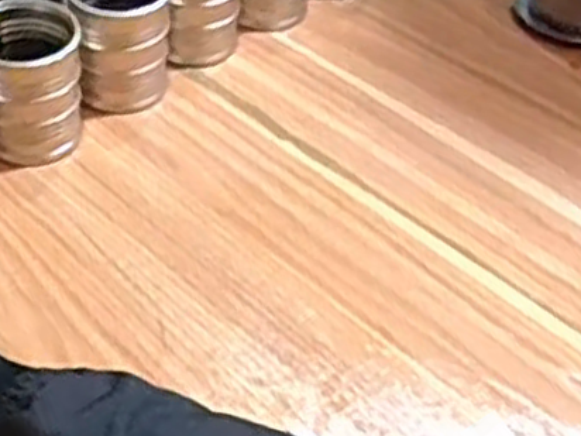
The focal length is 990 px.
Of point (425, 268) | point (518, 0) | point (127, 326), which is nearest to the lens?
point (127, 326)

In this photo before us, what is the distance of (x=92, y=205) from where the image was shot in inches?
25.68

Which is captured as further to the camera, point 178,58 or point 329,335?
point 178,58

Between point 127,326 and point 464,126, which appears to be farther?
point 464,126

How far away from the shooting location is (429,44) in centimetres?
82.6

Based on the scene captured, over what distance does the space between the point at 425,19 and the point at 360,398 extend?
395mm

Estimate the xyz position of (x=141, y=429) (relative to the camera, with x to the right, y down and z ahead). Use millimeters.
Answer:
(-64, 92, 426)

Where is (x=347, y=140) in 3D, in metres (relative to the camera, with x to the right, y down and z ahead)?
(0.041, -0.056, 0.726)

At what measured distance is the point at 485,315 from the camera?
0.626m

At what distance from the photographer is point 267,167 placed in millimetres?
698

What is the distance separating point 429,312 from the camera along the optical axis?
0.624 m

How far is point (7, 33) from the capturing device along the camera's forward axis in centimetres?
67.6

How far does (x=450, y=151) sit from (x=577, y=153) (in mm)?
95

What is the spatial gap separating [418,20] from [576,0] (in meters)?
0.133

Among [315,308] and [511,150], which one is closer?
[315,308]

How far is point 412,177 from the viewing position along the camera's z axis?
0.710 metres

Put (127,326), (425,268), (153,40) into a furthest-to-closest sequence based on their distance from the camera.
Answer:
(153,40) → (425,268) → (127,326)

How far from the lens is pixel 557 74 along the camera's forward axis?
82.0 cm

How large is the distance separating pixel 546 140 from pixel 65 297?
37.4cm

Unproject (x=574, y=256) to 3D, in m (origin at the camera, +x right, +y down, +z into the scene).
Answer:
(0.183, 0.025, 0.670)

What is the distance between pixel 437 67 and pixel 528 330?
0.864 feet

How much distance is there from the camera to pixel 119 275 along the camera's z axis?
2.014 feet

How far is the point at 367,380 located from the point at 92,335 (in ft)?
0.534
